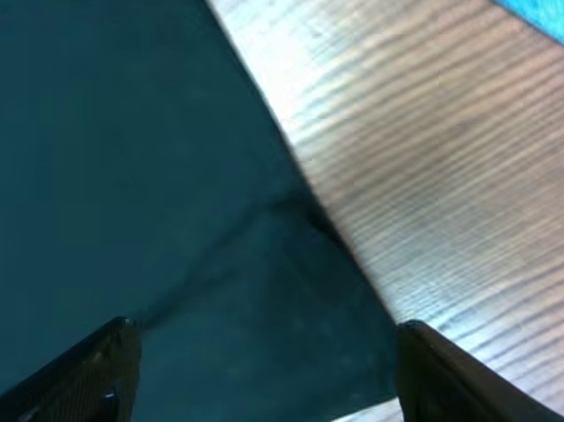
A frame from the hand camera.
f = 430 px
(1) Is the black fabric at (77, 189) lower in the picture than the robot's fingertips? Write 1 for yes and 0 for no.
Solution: 0
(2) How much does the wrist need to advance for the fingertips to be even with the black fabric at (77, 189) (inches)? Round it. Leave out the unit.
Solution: 7
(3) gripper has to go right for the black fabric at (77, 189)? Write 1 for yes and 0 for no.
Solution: 0
